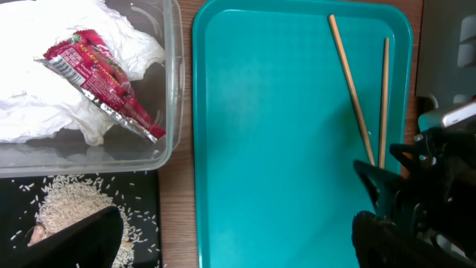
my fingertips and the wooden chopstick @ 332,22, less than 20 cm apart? No.
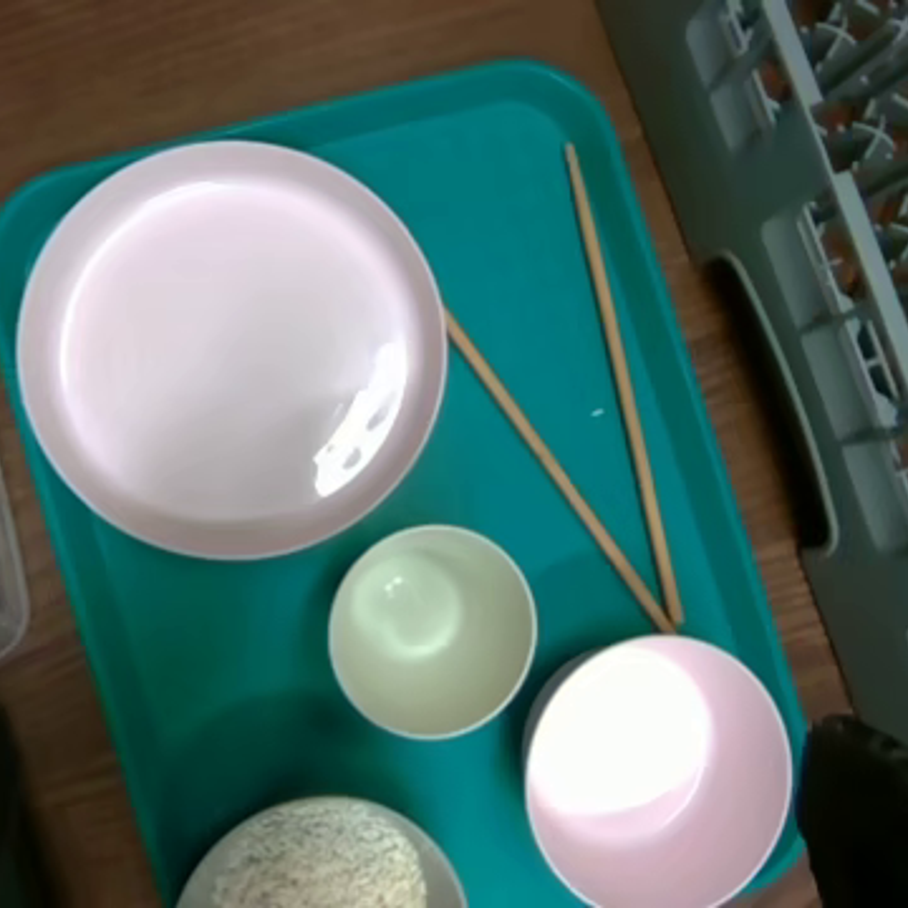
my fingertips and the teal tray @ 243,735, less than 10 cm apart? No.
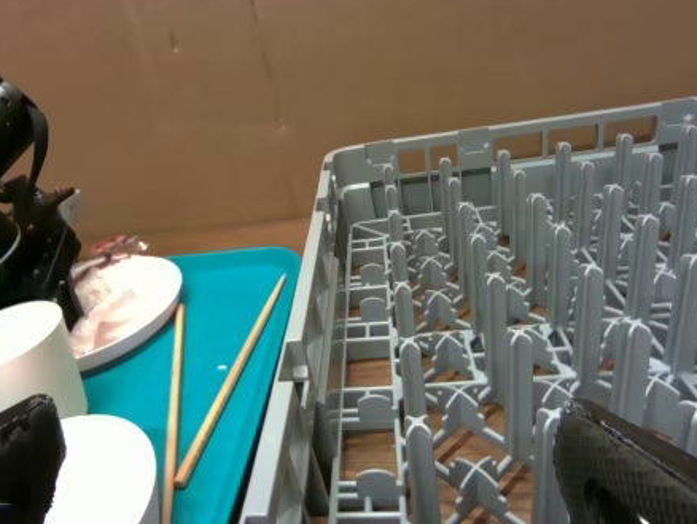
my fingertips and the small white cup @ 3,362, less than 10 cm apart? No.
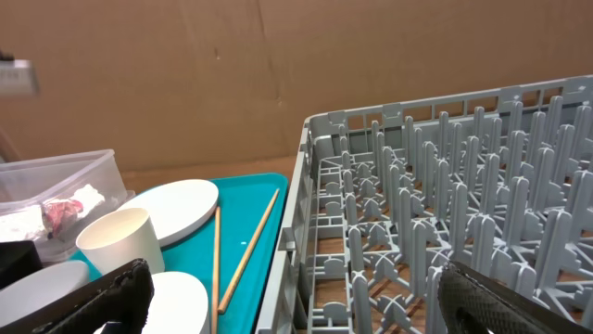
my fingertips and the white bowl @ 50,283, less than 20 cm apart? No.
